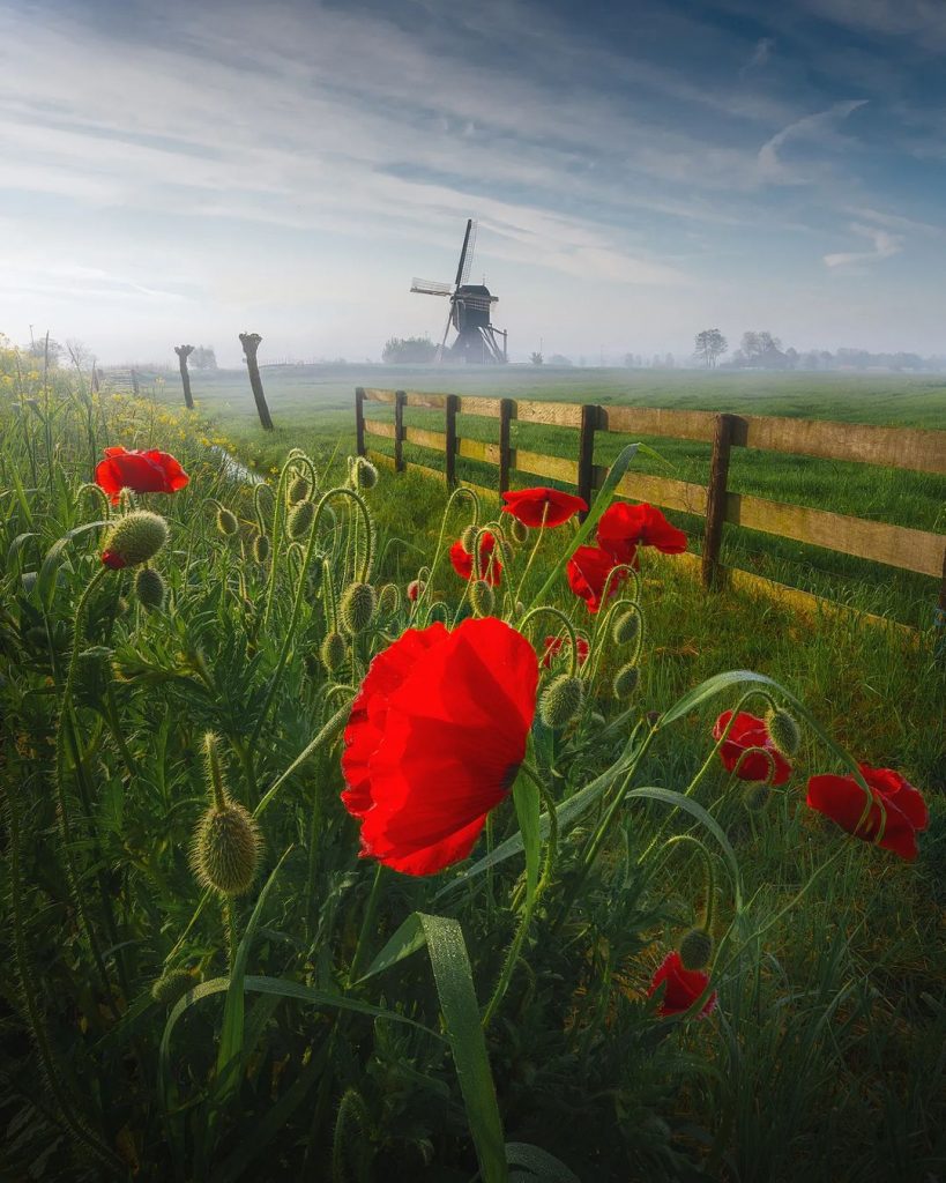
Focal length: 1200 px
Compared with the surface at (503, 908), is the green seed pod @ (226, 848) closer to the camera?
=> Yep.
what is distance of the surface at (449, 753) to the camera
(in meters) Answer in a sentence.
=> Seen from the camera, the surface at (449, 753) lies at a depth of 0.325 meters.
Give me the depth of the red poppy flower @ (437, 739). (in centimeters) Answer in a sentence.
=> The red poppy flower @ (437, 739) appears at a camera distance of 32.3 centimeters.
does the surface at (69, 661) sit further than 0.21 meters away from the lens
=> Yep.
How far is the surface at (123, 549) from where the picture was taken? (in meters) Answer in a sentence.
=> From the lens, the surface at (123, 549) is about 0.372 meters away.
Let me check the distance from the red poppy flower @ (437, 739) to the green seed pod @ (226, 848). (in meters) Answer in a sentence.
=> The actual distance between the red poppy flower @ (437, 739) and the green seed pod @ (226, 848) is close to 0.072 meters.
